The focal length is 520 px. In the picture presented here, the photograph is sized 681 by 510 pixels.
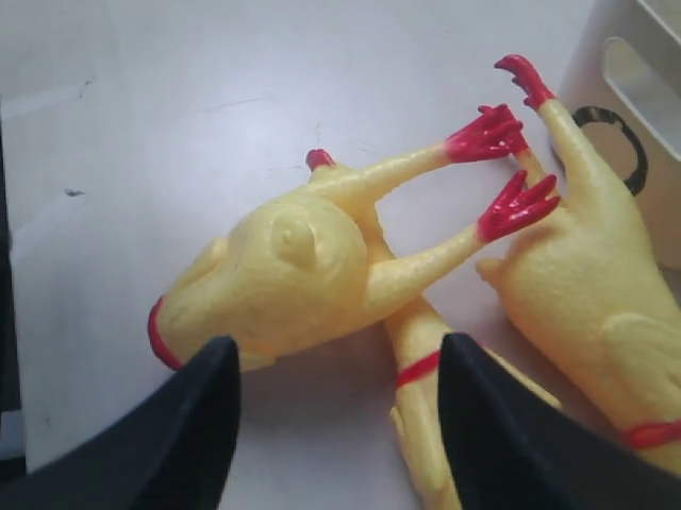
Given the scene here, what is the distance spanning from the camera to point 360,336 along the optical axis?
334 millimetres

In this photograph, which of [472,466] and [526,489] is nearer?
[526,489]

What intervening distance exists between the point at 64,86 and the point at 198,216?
7.15 inches

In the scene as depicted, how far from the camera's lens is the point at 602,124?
1.071 feet

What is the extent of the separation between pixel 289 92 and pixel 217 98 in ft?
0.195

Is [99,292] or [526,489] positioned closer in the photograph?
[526,489]

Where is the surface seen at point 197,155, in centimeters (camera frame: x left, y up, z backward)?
(10.9, 6.0, -40.5)

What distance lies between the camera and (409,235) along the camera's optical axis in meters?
0.367

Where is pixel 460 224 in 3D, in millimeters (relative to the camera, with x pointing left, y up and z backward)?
(-85, 6, -369)

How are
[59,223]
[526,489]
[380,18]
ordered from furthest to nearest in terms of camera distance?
[380,18]
[59,223]
[526,489]

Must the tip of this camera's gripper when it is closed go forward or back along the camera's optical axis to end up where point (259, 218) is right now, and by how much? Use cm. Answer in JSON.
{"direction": "forward", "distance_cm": 14.1}

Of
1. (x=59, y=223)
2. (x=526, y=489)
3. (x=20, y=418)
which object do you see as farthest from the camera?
(x=59, y=223)

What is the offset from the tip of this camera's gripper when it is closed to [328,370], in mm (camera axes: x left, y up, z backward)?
(6, -53, -204)

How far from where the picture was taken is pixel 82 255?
368mm

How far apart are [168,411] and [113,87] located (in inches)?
16.51

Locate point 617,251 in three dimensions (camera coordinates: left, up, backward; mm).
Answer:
(-135, -9, -257)

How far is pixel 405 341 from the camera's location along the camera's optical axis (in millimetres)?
291

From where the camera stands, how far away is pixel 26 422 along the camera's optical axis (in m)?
0.316

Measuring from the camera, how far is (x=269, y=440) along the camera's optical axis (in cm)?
30.6

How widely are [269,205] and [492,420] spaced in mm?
196

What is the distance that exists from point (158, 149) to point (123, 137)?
0.031 metres

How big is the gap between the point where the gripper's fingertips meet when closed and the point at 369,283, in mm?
157

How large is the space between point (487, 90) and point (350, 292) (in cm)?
24.7

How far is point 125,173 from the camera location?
0.399 m

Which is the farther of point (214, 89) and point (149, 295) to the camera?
point (214, 89)

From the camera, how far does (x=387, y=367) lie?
1.063ft

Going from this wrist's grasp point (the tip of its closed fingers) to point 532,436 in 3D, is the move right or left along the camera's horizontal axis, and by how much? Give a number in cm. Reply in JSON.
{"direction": "right", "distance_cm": 2.8}
